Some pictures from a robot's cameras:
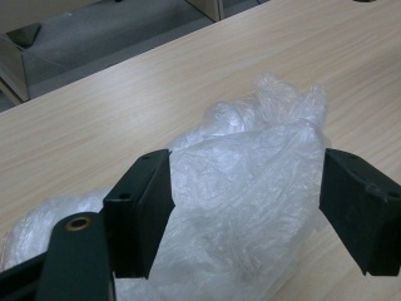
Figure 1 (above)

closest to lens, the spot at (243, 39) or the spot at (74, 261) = spot at (74, 261)
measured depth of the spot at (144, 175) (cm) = 8.4
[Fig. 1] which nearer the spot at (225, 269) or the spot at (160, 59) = spot at (225, 269)
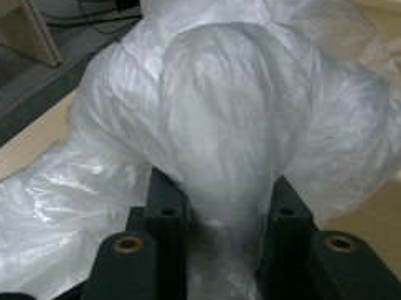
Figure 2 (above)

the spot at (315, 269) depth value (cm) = 6.9
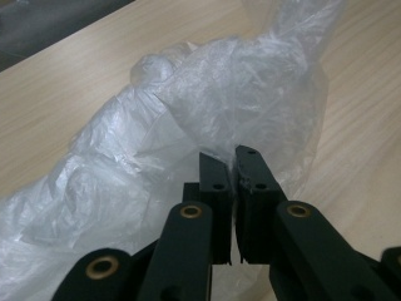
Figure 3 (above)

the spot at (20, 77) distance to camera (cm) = 30.0
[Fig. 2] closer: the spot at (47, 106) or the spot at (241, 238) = spot at (241, 238)
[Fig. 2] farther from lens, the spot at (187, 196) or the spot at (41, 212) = spot at (41, 212)
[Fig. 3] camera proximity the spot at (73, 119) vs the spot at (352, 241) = spot at (352, 241)
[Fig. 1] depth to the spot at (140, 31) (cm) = 181.8
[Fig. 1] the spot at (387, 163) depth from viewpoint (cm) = 21.0
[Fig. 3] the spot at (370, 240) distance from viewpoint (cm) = 14.9
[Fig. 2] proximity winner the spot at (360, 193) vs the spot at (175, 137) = spot at (175, 137)
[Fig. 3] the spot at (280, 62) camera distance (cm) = 12.7
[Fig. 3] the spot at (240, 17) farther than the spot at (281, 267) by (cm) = 21.5
